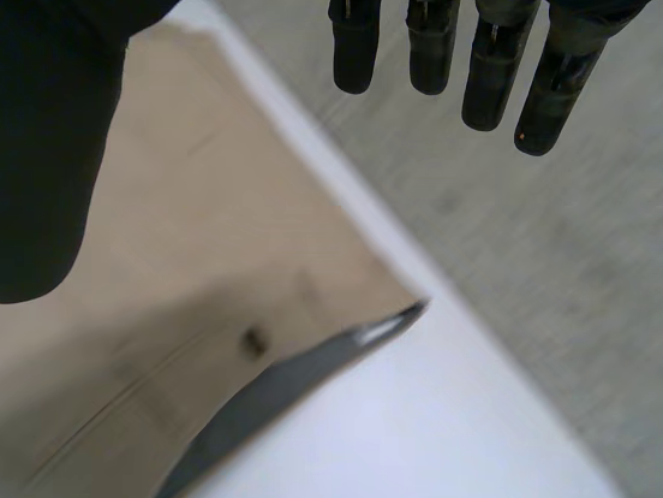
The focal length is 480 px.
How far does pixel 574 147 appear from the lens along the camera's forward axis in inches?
21.57

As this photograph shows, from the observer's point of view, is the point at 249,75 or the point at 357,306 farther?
the point at 249,75

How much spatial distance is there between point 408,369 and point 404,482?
0.117 meters

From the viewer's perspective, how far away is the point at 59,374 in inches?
8.75

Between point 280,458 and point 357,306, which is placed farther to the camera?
point 357,306

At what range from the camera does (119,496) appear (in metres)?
0.205

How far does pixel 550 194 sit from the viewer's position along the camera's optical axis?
56.8cm

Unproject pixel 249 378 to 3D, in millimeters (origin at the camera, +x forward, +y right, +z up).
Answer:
(297, -52, -81)

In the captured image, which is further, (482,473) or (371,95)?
(371,95)

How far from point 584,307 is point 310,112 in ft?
1.490

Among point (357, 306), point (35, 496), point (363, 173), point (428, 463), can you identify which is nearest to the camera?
point (35, 496)

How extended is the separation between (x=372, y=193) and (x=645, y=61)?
34.8 cm

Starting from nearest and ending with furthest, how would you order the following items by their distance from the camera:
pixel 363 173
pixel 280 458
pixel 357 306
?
pixel 280 458, pixel 357 306, pixel 363 173

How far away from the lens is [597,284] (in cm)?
56.0

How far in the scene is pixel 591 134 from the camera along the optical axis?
1.762 ft

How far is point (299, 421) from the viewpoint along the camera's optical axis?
0.988 feet

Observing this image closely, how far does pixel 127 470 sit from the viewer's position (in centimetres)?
21.4

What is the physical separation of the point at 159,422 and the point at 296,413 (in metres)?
0.093

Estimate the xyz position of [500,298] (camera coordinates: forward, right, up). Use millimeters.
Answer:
(618, 222, -66)

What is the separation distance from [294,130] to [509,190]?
0.286 meters

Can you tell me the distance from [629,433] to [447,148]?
0.422 metres

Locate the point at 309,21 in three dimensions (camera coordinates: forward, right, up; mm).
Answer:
(676, -31, 323)

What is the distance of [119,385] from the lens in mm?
238
